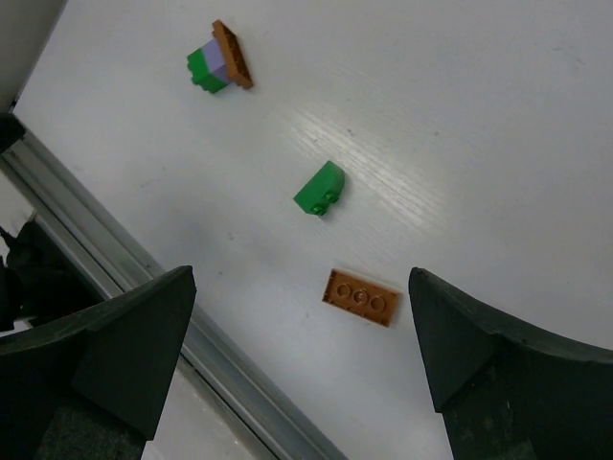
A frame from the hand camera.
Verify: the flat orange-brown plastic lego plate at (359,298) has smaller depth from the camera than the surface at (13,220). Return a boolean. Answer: True
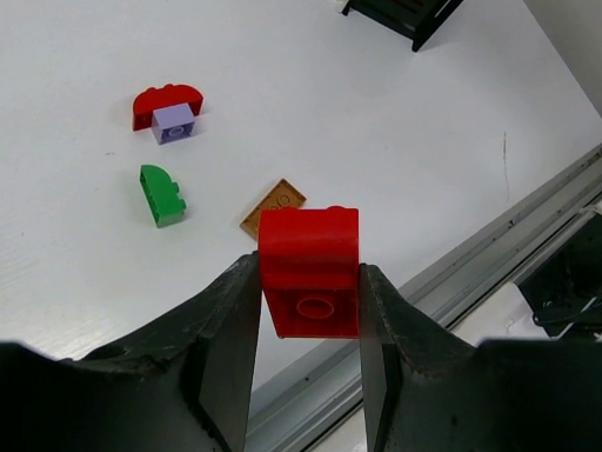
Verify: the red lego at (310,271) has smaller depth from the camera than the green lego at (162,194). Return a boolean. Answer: True
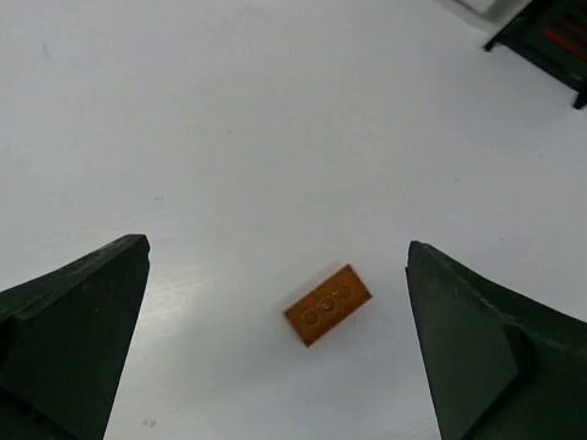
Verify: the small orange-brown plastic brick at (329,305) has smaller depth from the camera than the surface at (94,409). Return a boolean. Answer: False
